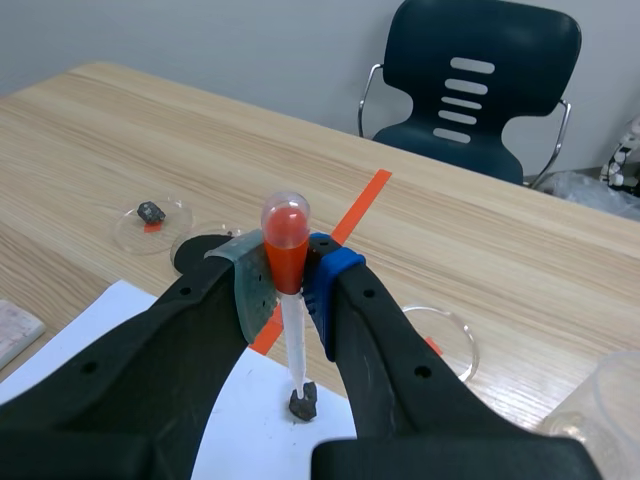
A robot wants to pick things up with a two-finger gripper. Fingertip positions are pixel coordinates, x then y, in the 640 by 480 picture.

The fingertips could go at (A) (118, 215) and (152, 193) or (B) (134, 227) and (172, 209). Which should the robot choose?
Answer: B

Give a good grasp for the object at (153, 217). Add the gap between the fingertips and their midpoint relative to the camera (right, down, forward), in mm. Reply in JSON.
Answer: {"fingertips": [[136, 225], [165, 206]], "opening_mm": 43, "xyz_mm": [-214, -27, 477]}

